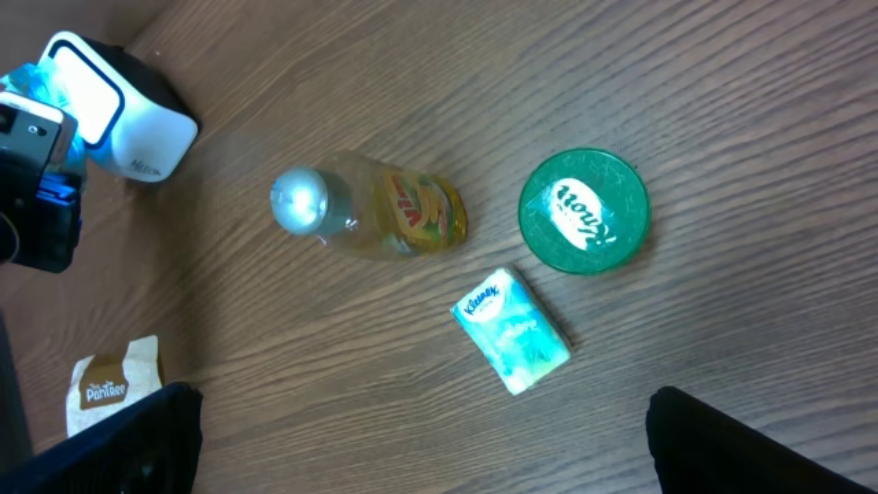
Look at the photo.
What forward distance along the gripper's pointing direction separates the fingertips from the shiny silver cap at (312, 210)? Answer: about 113 mm
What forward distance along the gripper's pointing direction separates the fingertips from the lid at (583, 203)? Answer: about 140 mm
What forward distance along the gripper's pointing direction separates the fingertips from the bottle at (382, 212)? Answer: about 145 mm
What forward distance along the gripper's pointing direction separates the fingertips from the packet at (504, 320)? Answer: about 179 mm
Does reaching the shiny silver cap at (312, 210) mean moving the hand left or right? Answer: left
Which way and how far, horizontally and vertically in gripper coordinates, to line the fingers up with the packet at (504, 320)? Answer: right 45 mm, down 98 mm
